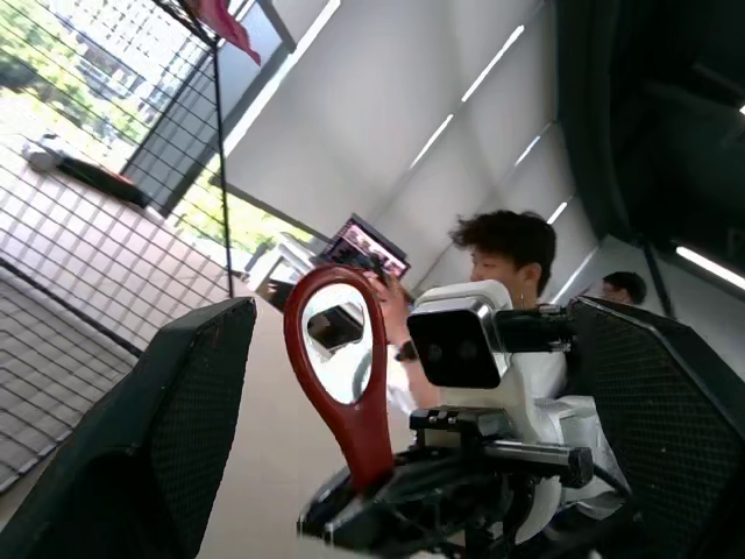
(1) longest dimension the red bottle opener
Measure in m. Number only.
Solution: 0.069
